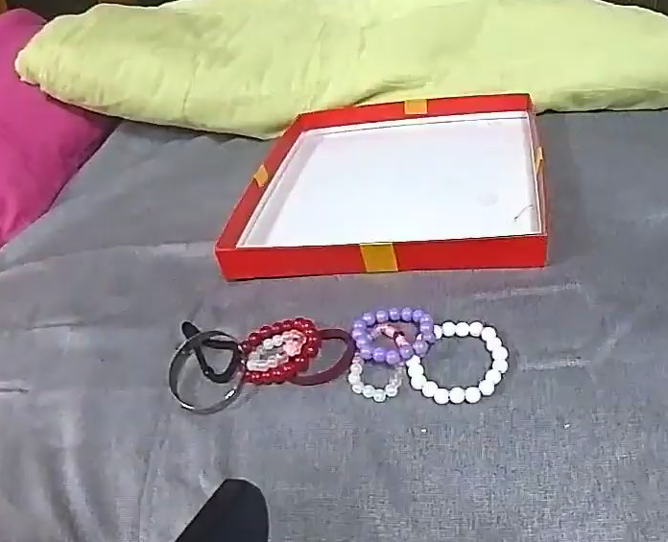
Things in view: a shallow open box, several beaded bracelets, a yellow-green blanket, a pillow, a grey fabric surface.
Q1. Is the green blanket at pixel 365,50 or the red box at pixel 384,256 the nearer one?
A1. The red box.

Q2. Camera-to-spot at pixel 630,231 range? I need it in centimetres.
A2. Roughly 43.9 centimetres.

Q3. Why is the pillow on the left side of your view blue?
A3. The pillow on the left isn't blue, it's bright pink.

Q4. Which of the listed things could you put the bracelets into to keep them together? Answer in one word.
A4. Box

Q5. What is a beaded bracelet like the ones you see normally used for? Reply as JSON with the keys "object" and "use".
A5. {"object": "beaded bracelet", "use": "worn around the wrist as jewelry"}

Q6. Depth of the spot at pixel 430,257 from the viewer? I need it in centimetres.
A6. Roughly 43.9 centimetres.

